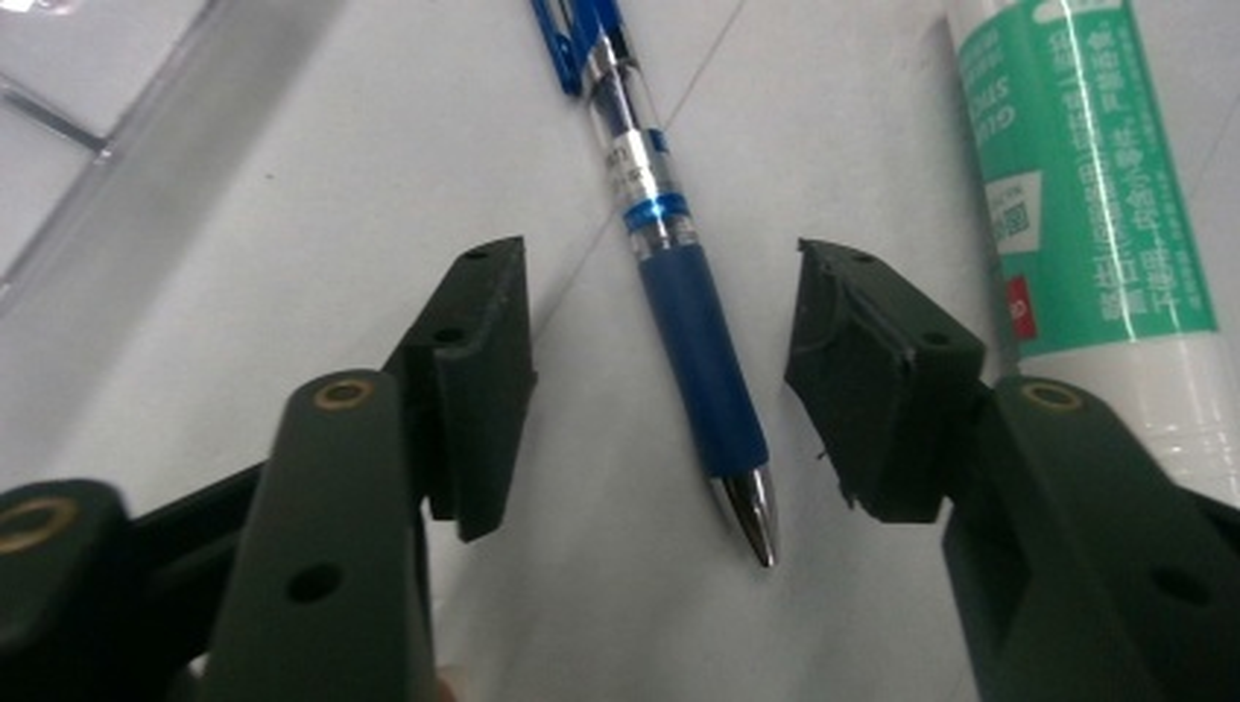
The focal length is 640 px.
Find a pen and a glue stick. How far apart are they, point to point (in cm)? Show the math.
Pen: at (691, 337), depth ≈ 10.5 cm
Glue stick: at (1104, 276), depth ≈ 9.1 cm
Difference across the image ≈ 5.9 cm
Depth difference = 10.5 - 9.1 = 1.4 cm
Distance = √(difference across the image² + depth difference²) = √(5.9² + 1.4²) = 6.1 cm
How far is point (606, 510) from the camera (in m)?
0.110
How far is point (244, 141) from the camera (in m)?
0.120
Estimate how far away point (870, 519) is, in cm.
10.9
